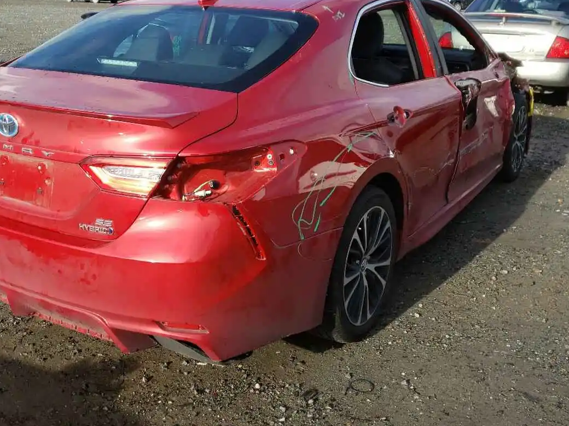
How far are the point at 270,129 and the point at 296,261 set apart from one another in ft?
1.69

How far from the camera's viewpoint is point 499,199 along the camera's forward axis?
5661mm

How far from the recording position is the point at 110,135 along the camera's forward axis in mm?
2367

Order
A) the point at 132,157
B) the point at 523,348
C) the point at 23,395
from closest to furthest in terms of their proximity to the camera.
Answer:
the point at 132,157 < the point at 23,395 < the point at 523,348

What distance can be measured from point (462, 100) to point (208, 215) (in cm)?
232

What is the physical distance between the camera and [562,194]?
5.86m

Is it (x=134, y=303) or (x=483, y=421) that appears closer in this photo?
(x=134, y=303)

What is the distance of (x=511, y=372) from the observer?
323 centimetres

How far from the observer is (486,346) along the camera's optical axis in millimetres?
3440

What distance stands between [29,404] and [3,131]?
3.66 ft

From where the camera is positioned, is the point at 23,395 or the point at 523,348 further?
the point at 523,348

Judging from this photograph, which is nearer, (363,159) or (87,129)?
(87,129)

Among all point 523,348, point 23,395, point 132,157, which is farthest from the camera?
point 523,348

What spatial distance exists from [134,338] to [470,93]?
2688 mm

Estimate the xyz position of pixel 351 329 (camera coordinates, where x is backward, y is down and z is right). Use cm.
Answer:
(-321, 52, 30)

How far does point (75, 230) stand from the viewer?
2.47 m

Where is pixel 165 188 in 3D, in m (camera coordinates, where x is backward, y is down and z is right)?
(-2.36, -0.09, -0.41)

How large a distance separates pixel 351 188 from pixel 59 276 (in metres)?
1.23

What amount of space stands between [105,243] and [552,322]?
95.0 inches

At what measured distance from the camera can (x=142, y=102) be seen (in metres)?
2.51

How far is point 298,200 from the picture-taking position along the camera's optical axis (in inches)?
103

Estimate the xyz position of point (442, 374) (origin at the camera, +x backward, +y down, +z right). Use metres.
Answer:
(-3.19, 0.71, 0.69)

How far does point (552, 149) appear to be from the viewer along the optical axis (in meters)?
7.37
